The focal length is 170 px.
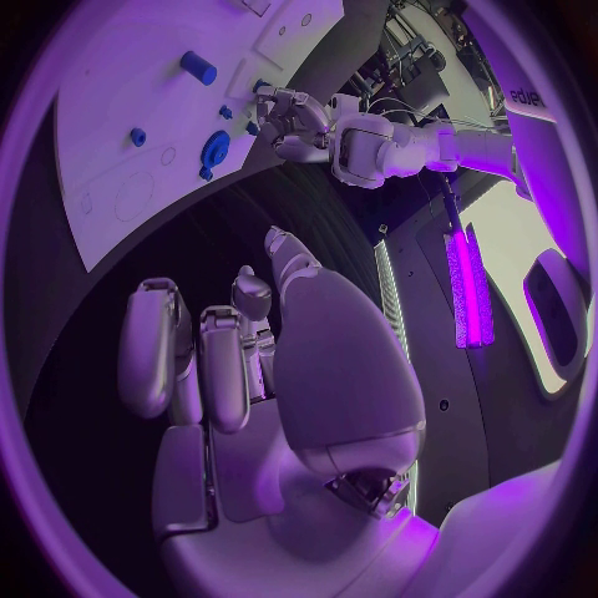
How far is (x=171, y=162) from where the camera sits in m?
0.170

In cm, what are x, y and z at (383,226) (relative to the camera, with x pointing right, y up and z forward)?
(166.6, 108.7, 279.5)

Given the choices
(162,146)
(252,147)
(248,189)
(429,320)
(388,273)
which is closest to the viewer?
(162,146)

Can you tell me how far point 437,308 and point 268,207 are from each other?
1.706 m

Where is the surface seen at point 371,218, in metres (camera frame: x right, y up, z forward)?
(1.441, 1.186, 2.802)

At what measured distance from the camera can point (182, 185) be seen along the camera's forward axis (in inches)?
9.01

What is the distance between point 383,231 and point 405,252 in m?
0.777

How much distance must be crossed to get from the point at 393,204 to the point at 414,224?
51.7cm

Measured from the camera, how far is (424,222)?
2136 mm

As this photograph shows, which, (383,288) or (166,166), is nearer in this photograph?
(166,166)

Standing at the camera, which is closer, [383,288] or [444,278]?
[444,278]

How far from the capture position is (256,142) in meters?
0.355

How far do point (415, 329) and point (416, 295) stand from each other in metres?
0.384

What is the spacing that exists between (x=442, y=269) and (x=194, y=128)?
7.333ft

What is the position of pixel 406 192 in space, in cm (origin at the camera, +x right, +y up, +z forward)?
(204.4, 154.3, 243.0)

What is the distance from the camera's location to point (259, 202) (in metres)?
0.872

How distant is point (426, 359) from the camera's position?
118.3 cm

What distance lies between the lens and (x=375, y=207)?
2714 mm

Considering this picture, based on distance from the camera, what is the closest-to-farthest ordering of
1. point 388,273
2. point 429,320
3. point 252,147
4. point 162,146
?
1. point 162,146
2. point 252,147
3. point 429,320
4. point 388,273

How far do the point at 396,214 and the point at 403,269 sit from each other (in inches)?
45.89

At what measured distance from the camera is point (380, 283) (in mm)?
2360

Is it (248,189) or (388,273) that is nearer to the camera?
(248,189)

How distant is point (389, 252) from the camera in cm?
255.8
